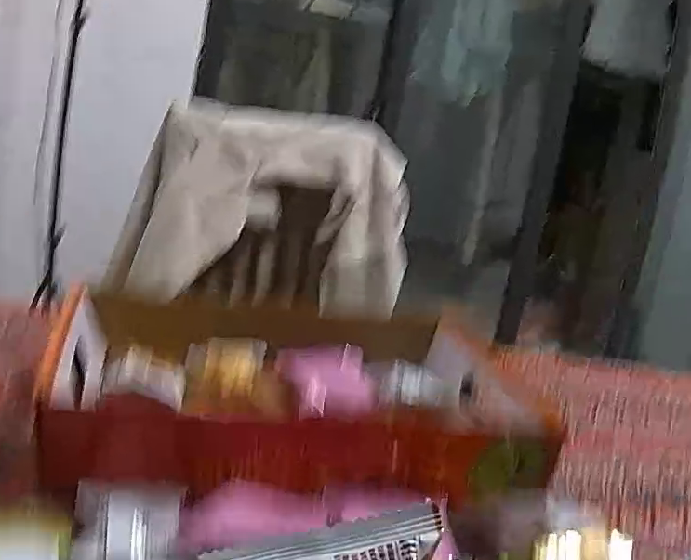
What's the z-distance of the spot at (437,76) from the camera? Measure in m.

The spot at (437,76) sits 2.54 m from the camera.

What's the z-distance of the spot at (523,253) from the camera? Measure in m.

The spot at (523,253) sits 2.30 m from the camera.

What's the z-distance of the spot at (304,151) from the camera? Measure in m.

The spot at (304,151) sits 1.34 m from the camera.

